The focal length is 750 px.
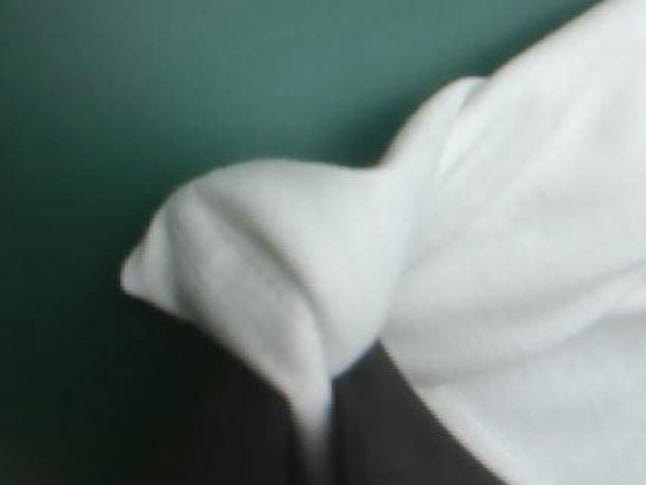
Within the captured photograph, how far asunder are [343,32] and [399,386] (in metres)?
0.057

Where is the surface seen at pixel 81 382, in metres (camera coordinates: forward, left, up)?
(0.118, 0.037, -0.021)

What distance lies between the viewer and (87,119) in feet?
0.367

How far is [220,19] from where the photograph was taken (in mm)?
114

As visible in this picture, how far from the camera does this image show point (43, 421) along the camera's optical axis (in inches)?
4.62

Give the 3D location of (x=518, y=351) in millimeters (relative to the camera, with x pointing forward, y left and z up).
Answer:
(127, -32, -18)

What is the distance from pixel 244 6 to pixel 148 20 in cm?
1.5

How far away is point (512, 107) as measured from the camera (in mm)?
122

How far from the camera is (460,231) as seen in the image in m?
0.122

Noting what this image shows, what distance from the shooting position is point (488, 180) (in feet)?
0.399

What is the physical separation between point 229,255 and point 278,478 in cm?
3.8

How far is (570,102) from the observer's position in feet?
0.410

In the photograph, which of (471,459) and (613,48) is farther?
(613,48)

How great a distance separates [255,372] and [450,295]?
1.60 inches

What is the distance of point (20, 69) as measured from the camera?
109 mm

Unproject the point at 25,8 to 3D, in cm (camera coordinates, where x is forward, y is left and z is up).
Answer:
(10.8, 4.4, 3.4)

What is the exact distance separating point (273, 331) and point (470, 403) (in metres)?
0.044

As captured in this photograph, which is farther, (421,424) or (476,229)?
(476,229)

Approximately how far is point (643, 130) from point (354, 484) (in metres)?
0.085

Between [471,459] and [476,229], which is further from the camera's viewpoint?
[476,229]

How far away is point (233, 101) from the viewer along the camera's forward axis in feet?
0.379
